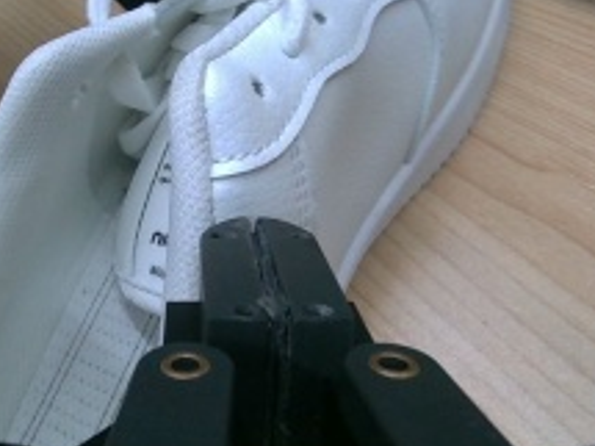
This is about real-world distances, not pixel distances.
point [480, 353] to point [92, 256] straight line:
11.0 cm.
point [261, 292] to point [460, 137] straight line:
13.8 cm.
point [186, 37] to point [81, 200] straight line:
5.8 cm.
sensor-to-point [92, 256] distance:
16.0 cm.
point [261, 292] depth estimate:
8.8 cm.
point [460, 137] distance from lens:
20.7 cm.
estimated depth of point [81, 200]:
15.3 cm.
